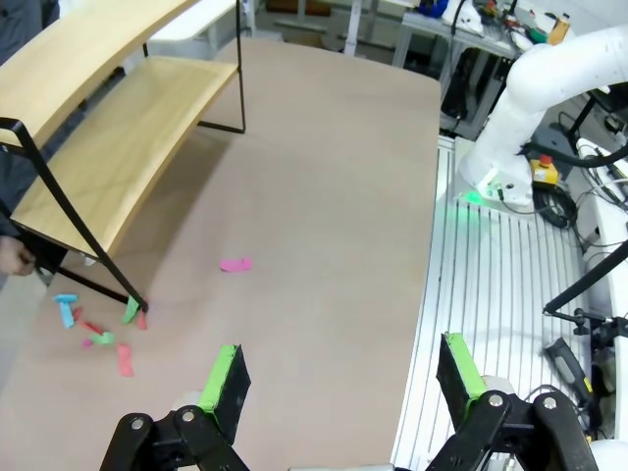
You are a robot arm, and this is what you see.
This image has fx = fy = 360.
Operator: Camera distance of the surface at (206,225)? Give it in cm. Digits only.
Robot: 57.3
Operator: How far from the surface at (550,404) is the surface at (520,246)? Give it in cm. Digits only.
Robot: 83.7
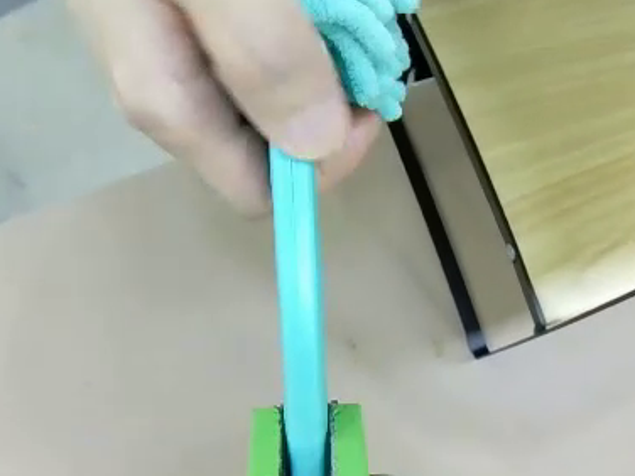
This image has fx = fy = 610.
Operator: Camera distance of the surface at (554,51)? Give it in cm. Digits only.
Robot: 27.7
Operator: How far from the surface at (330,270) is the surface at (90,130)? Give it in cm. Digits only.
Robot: 125.4
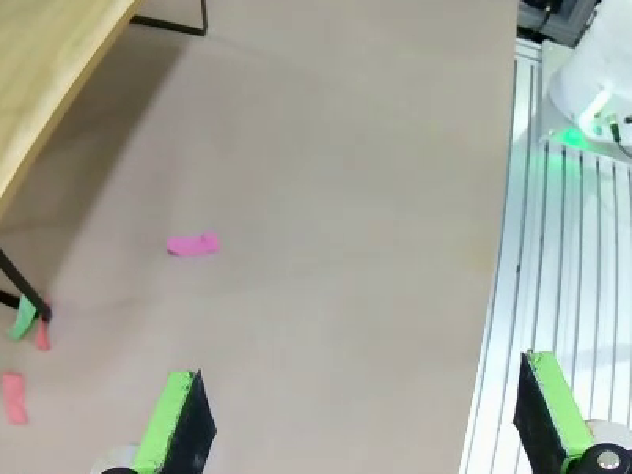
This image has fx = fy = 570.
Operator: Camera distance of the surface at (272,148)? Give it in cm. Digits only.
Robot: 60.8
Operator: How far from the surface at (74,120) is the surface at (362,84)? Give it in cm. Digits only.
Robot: 34.1
